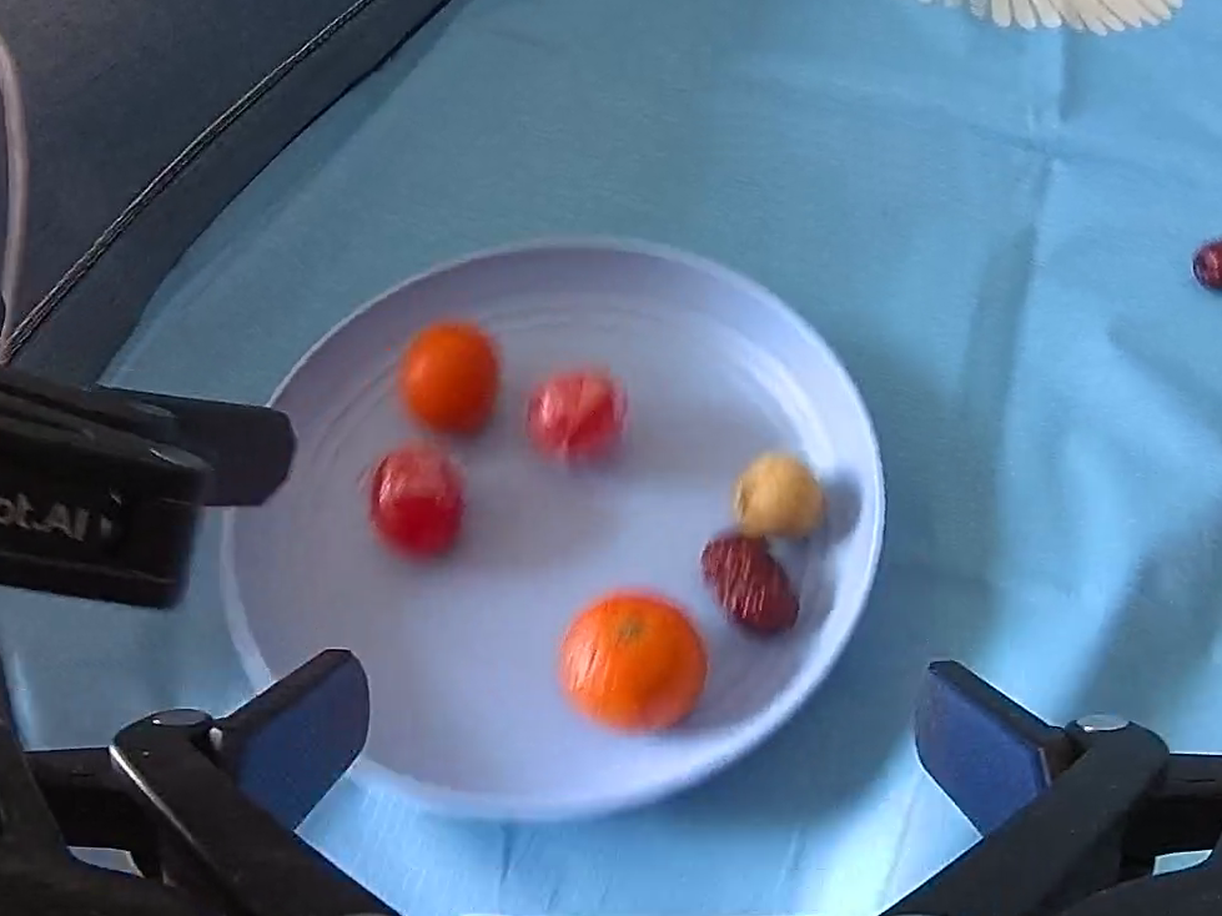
- true width of the yellowish fruit at (x=778, y=498) (centimeters): 2.6
- the small red fruit at (x=417, y=487) width across (centimeters): 2.9
